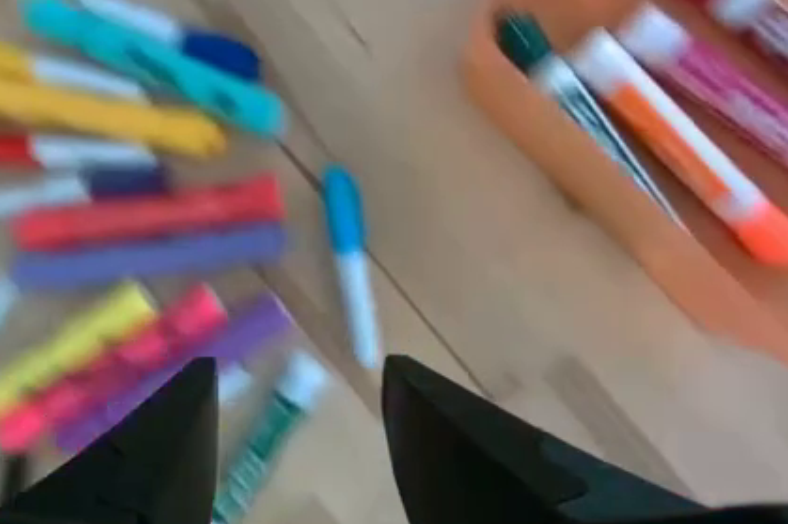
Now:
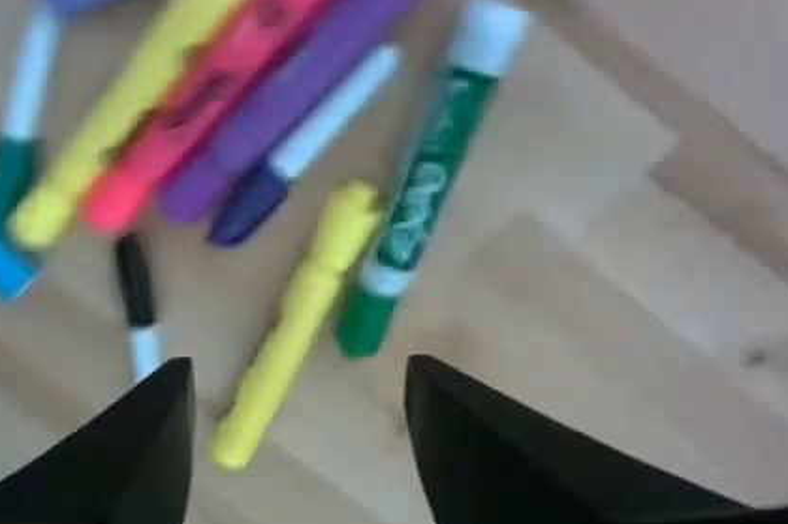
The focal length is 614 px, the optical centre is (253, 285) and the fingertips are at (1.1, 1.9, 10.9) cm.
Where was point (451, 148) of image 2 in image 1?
[268, 448]
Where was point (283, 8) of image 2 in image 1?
[178, 331]
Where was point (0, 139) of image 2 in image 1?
out of view
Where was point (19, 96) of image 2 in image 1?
out of view
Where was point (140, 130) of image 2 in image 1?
[55, 382]
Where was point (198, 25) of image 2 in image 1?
[117, 323]
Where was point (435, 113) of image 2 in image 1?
[262, 422]
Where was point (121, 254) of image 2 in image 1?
[12, 472]
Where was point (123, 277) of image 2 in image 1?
[5, 489]
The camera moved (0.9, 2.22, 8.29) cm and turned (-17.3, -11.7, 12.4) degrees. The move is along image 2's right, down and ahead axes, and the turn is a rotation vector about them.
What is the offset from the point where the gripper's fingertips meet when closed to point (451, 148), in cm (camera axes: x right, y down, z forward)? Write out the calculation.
Same point in image 1: (268, 448)
Lens distortion: small
Without the rotation = (268, 448) rotated by (17.3, 11.7, -12.4) degrees = (408, 241)
Shift in y = 241 - 148 = 93 px
Pixels from centre = 241 - 285 = -44 px
Depth = (focal length * move down - pixels from centre * move ahead) / shift = (614 * 2.22 - (-44) * 8.29) / 93 = (1363.08 - (-364.76)) / 93 = 1727.84 / 93 = 18.6 cm
Right of the camera = (x - centre x) * depth / focal length = (451 - 253) * 18.6 / 614 = 6.0 cm
Down from the camera = (y - centre y) * depth / focal length = (148 - 285) * 18.6 / 614 = -4.2 cm
From the fingertips = (right, down, depth) - fingertips = (6.0, -4.2, 18.6) - (1.1, 1.9, 10.9) = (4.9, -6.1, 7.7) cm
Between the fingers? no
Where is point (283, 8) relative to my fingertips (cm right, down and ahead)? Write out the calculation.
Same point in image 1: (178, 331)
Lens distortion: small
Without the rotation = (178, 331) rotated by (17.3, 11.7, -12.4) degrees = (295, 146)
Shift in y = 146 - 8 = 138 px
Pixels from centre = 146 - 285 = -139 px
Depth = (focal length * move down - pixels from centre * move ahead) / shift = (614 * 2.22 - (-139) * 8.29) / 138 = (1363.08 - (-1152.31)) / 138 = 2515.39 / 138 = 18.2 cm
Right of the camera = (x - centre x) * depth / focal length = (283 - 253) * 18.2 / 614 = 0.9 cm
Down from the camera = (y - centre y) * depth / focal length = (8 - 285) * 18.2 / 614 = -8.2 cm
From the fingertips = (right, down, depth) - fingertips = (0.9, -8.2, 18.2) - (1.1, 1.9, 10.9) = (-0.2, -10.1, 7.3) cm
Between the fingers? no
